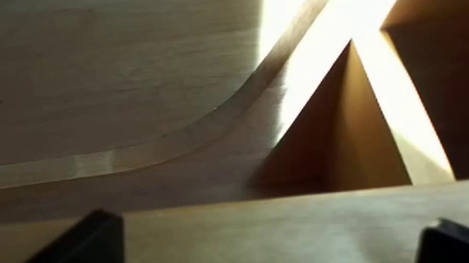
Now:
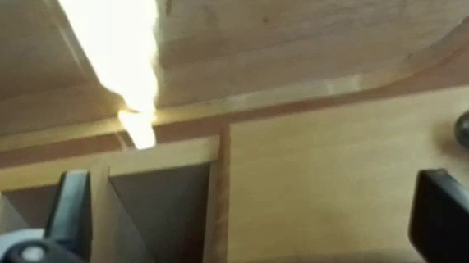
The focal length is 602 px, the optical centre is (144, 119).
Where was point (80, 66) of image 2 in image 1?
out of view
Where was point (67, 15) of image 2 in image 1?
out of view
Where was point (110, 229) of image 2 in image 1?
out of view
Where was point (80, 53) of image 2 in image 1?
out of view
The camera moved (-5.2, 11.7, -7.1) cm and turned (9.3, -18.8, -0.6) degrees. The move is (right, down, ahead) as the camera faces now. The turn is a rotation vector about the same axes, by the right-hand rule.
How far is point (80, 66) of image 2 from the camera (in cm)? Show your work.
Same point in image 1: out of view, so can't triangulate
Depth ≈ 47.5 cm
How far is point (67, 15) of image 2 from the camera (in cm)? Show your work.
Same point in image 1: out of view, so can't triangulate
Depth ≈ 44.2 cm
